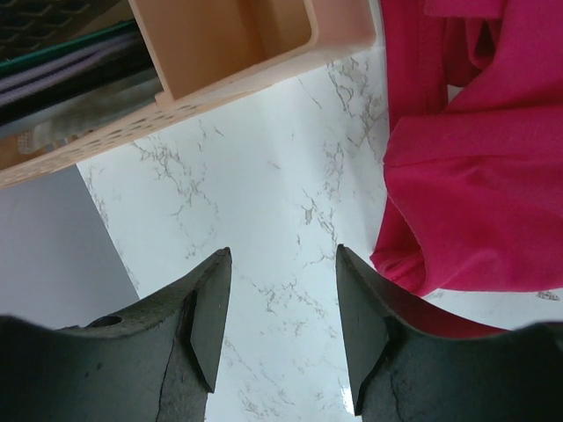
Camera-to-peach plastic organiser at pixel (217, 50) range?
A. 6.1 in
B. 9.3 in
A

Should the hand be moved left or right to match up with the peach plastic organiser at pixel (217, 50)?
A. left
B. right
A

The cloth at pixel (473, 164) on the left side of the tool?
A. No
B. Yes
A

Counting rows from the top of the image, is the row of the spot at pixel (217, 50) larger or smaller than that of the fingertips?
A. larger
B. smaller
B

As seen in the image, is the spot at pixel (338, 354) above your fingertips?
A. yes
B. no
B

